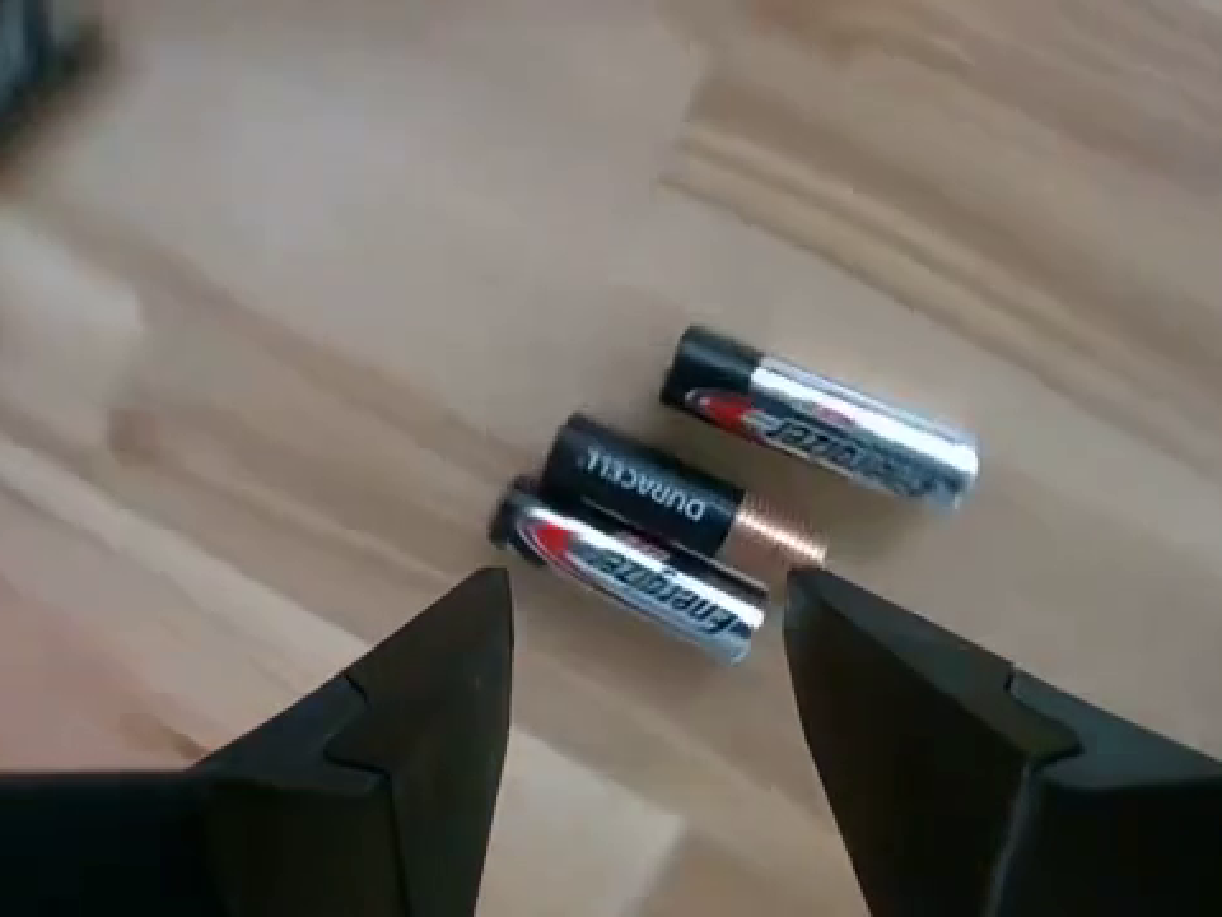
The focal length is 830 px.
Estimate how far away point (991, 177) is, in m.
0.13
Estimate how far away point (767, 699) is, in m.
0.15
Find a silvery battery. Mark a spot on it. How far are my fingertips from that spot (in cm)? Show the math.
Where the fingertips would meet: pixel (664, 601), depth ~ 10.9 cm
Silvery battery: pixel (660, 584), depth ~ 14.1 cm
Forward = object depth - fingertip depth = 14.1 - 10.9 = 3.2 cm
Right of the fingertips ~ 0.2 cm
Down from the fingertips ~ 0.3 cm
Distance = sqrt(forward**2 + right**2 + down**2) = sqrt(3.2**2 + 0.2**2 + 0.3**2) = 3.2 cm
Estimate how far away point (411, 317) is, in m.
0.16
